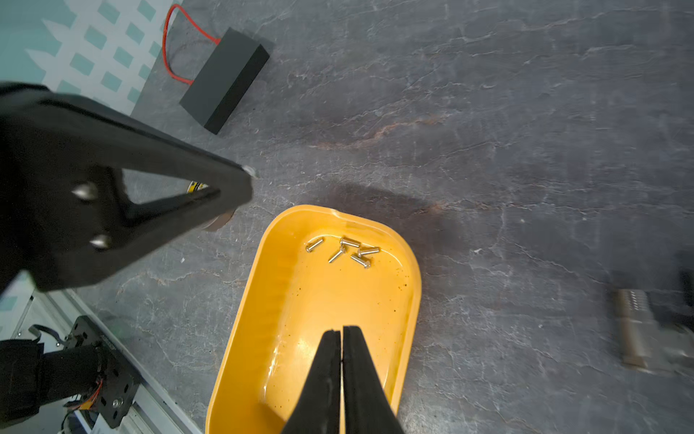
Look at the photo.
Depth-wise, along the approach, the screw near (362,261) lies in front of the fingers by 15 centimeters.
To be in line with the screw near (362,261), the fingertips should slide 2 centimeters right.
